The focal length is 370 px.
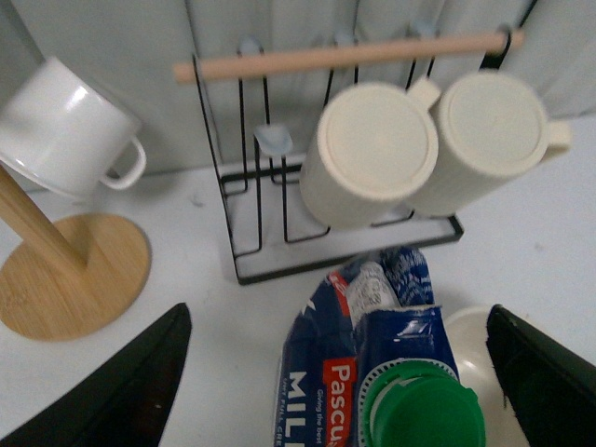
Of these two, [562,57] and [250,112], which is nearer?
[250,112]

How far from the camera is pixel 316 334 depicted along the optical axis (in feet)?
0.56

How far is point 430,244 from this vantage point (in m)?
0.36

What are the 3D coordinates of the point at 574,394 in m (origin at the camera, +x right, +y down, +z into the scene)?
(0.054, 0.032, 0.072)

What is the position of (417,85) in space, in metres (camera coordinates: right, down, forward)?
(0.076, -0.091, 0.235)

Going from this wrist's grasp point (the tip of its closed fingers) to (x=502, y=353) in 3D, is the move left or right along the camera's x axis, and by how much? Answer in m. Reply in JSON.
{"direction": "right", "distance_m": 0.043}

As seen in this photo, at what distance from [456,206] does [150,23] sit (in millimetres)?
260

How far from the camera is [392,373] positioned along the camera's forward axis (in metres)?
0.09

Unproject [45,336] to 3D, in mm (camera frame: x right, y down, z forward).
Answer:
(-199, 85, 289)

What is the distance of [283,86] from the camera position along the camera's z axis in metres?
0.32

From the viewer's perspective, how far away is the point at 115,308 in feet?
1.00

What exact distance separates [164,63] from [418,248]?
276mm

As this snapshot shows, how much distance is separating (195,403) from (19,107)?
0.748 feet

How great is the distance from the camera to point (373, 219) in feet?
0.86

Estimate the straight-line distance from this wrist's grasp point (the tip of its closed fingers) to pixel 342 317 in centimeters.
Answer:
6.1

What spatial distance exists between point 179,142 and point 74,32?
0.13 meters

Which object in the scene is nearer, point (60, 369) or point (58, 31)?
point (58, 31)

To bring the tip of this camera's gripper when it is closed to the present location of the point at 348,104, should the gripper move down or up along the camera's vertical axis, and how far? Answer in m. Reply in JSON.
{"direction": "up", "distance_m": 0.095}

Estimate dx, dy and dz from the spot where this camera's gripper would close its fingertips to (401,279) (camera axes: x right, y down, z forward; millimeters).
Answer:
(23, -6, 12)

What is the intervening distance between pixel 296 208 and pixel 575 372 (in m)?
0.32

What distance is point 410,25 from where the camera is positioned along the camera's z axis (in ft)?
0.97

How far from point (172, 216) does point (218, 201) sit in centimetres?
4.8

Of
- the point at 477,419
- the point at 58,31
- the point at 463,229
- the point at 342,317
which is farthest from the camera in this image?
the point at 463,229

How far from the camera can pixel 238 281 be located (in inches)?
13.05

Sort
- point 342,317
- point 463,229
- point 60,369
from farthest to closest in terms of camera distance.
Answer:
point 463,229, point 60,369, point 342,317

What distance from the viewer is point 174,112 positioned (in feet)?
1.06

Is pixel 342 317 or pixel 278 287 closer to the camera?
pixel 342 317
